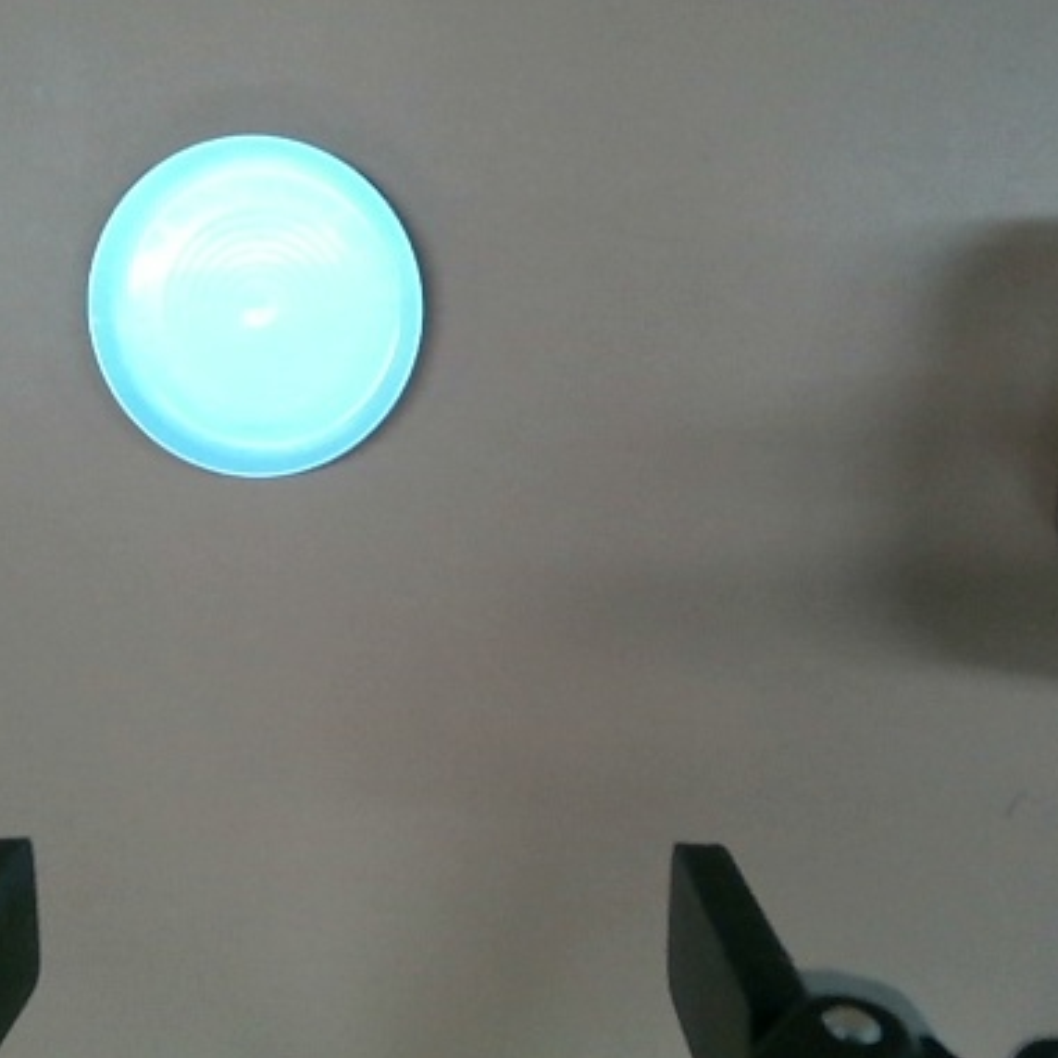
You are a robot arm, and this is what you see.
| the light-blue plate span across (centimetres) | 18.3 |
